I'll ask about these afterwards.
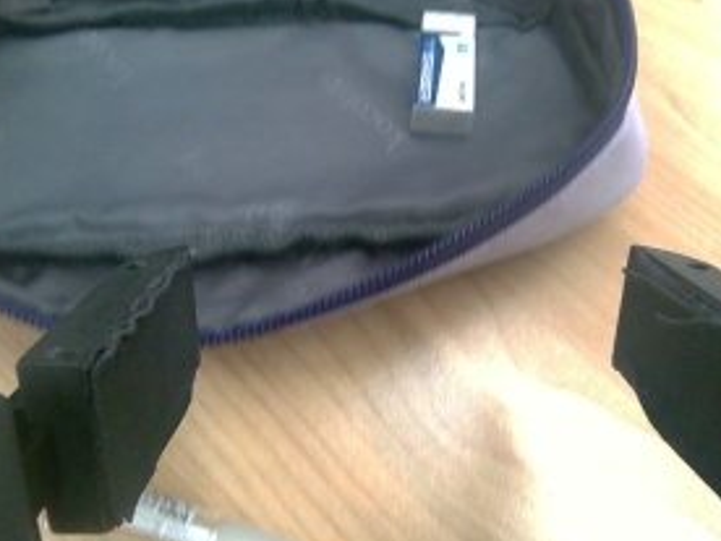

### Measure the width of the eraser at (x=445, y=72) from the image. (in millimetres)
16 millimeters

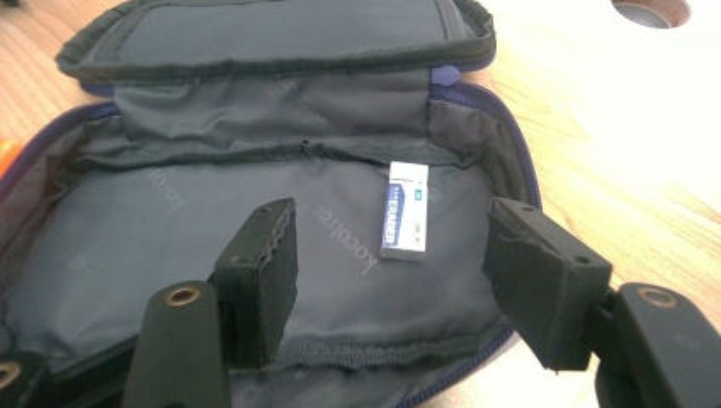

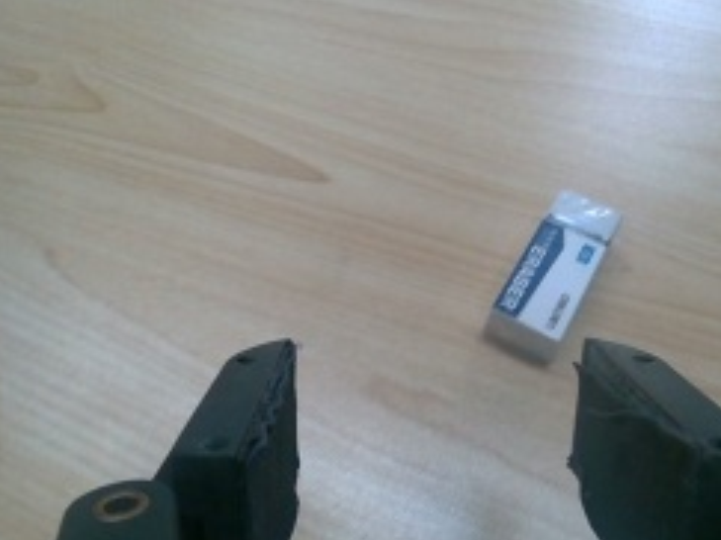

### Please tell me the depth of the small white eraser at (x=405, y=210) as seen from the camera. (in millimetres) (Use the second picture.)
154 millimeters

